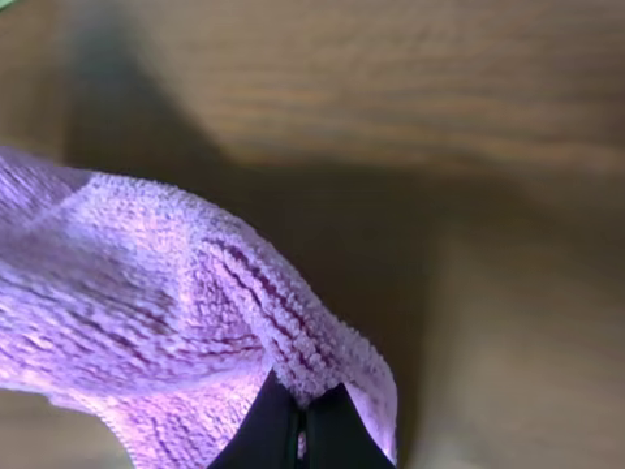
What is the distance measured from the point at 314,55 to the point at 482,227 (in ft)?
0.522

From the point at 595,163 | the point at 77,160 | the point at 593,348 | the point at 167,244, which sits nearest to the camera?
the point at 167,244

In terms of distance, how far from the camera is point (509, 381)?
216 mm

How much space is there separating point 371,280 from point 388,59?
0.476 ft

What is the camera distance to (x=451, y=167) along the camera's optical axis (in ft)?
0.817

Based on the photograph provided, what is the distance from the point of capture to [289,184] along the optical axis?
26.8cm

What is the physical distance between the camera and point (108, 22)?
1.112 feet

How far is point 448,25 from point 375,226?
141mm

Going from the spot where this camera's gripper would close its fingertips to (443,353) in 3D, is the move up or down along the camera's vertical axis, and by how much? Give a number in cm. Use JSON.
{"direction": "down", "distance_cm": 2.9}

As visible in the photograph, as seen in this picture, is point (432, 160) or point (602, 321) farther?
point (432, 160)

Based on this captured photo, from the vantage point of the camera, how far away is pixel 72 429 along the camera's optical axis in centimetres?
25.9

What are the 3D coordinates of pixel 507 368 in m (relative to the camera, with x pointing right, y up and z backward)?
(0.099, -0.068, -0.217)

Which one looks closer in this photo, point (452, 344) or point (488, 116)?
point (452, 344)

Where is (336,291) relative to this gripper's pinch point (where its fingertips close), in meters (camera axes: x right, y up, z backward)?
(0.017, 0.002, -0.150)

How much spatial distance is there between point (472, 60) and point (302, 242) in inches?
6.06

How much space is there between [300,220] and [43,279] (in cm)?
14.7

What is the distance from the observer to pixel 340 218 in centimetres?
25.6

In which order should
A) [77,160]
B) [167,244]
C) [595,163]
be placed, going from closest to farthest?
[167,244] → [595,163] → [77,160]

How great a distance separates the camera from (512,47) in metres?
0.259

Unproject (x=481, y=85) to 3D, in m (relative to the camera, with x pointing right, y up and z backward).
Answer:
(0.102, 0.090, -0.257)

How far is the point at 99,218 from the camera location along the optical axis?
152 mm

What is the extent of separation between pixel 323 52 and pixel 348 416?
26.9 cm

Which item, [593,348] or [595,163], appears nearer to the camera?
[593,348]

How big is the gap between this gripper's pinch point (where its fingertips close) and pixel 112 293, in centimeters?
8.1

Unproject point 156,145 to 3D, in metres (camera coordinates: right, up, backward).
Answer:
(-0.111, 0.064, -0.298)

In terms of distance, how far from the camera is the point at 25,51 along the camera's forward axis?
0.353 meters

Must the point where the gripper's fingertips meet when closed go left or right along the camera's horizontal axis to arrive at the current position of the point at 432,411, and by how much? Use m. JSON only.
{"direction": "right", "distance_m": 0.065}
